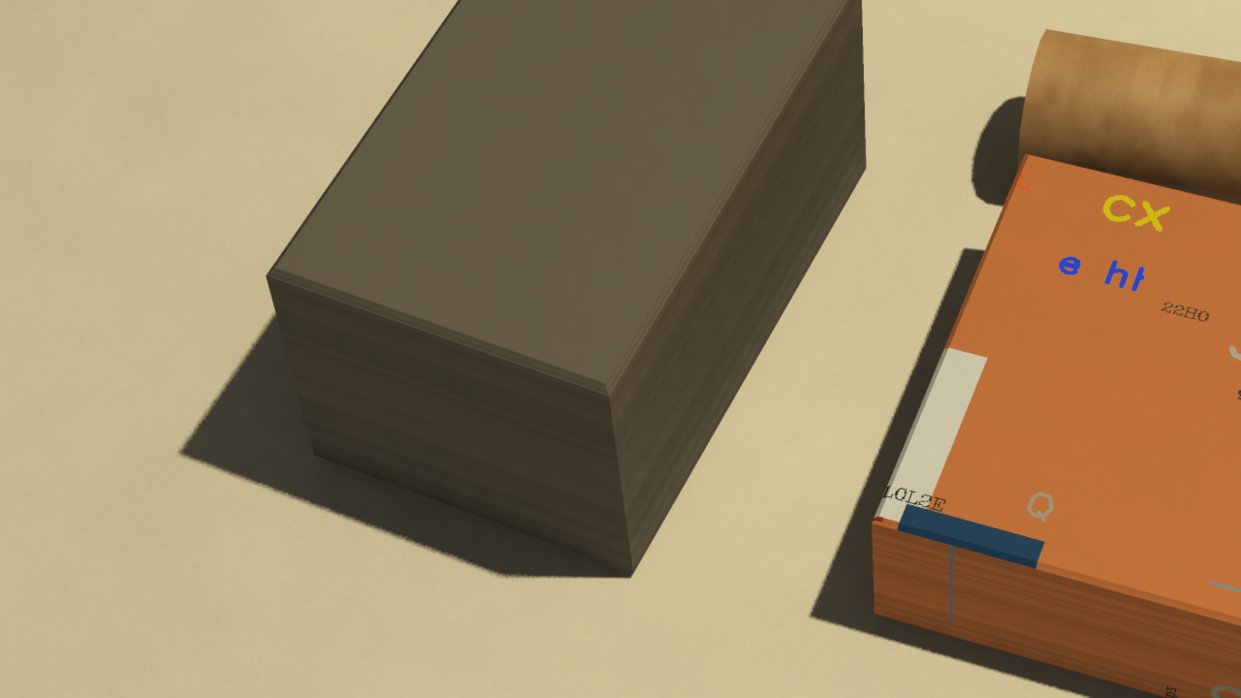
Query: Point [377, 90] farther than the block located at [570, 252] by (mm)? A rough figure will do.
Result: 90 millimetres
Query: What depth would a depth sensor at the camera report for point [723, 55] (mm)? A rough figure will do.
Result: 494 millimetres
Query: need distance the block located at [570, 252] to point [43, 347]
Use mm. A rough figure will do.
Result: 109 millimetres
Query: Find the distance between point [1072, 120] and the camera. Use mm. A rough figure will do.
Result: 518 millimetres
Query: How far away does point [692, 458] sit from the point where this was shot (mm)? A rough figure will do.
Result: 503 millimetres
Query: How far are point [1072, 120] and point [377, 90] from each other (mm)? A rough figure will do.
Result: 126 millimetres
Query: What distance is point [744, 205] from the camera at (mm)? A rough figure will do.
Result: 486 millimetres
Query: How far is point [43, 347] from where the picture was taken (mm)? A rough figure will do.
Result: 533 millimetres
